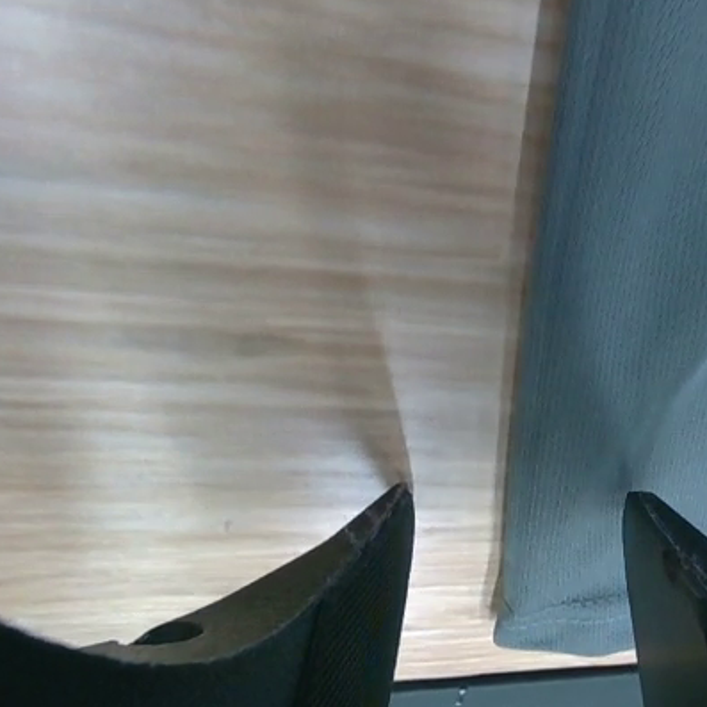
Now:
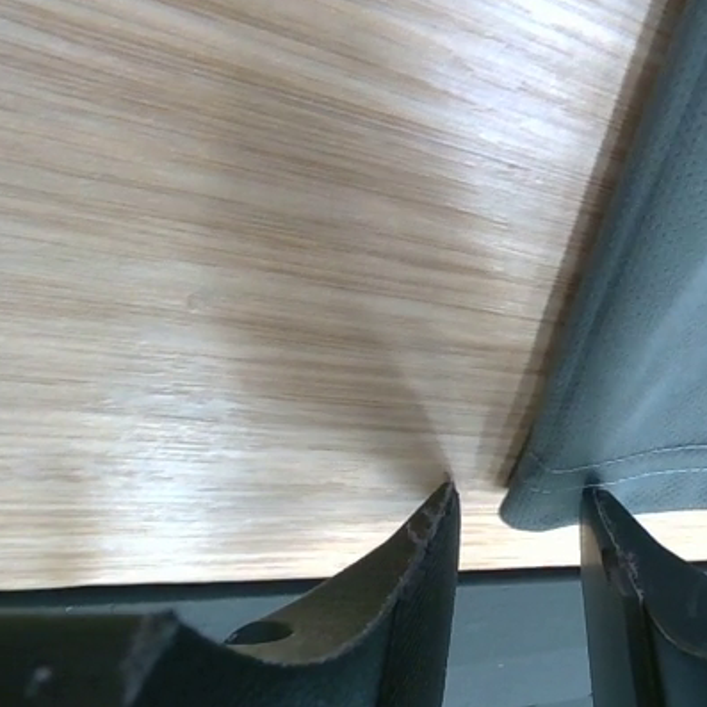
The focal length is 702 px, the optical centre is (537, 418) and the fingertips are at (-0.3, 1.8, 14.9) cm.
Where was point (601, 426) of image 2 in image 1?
[569, 574]
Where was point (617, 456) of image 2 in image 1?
[593, 597]
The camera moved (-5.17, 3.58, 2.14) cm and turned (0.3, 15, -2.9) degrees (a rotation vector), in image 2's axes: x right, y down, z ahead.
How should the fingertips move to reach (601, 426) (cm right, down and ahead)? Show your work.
Match in image 1: (569, 574)
Lens distortion: small
Without the rotation = (569, 574) rotated by (-0.3, -15, 2.9) degrees = (374, 578)
Parallax in x = 374 - 601 = -227 px
Pixels from centre = 374 - 537 = -163 px
Depth = (focal length * move right - pixels from centre * move ahead) / parallax = (702 * (-5.17) - (-163) * 2.14) / (-227) = (-3629.34 - (-348.82)) / (-227) = -3280.52 / (-227) = 14.5 cm
Right of the camera = (x - centre x) * depth / focal length = (601 - 537) * 14.5 / 702 = 1.3 cm
Down from the camera = (y - centre y) * depth / focal length = (426 - 418) * 14.5 / 702 = 0.2 cm
Offset = (right, down, depth) - fingertips = (1.3, 0.2, 14.5) - (-0.3, 1.8, 14.9) = (1.6, -1.6, -0.4) cm
Between the fingers? maybe
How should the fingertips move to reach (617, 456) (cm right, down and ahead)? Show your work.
Match in image 1: (593, 597)
Lens distortion: small
Without the rotation = (593, 597) rotated by (-0.3, -15, 2.9) degrees = (398, 602)
Parallax in x = 398 - 617 = -219 px
Pixels from centre = 398 - 537 = -139 px
Depth = (focal length * move right - pixels from centre * move ahead) / parallax = (702 * (-5.17) - (-139) * 2.14) / (-219) = (-3629.34 - (-297.46)) / (-219) = -3331.88 / (-219) = 15.2 cm
Right of the camera = (x - centre x) * depth / focal length = (617 - 537) * 15.2 / 702 = 1.7 cm
Down from the camera = (y - centre y) * depth / focal length = (456 - 418) * 15.2 / 702 = 0.8 cm
Offset = (right, down, depth) - fingertips = (1.7, 0.8, 15.2) - (-0.3, 1.8, 14.9) = (2.0, -1.0, 0.3) cm
Between the fingers? maybe
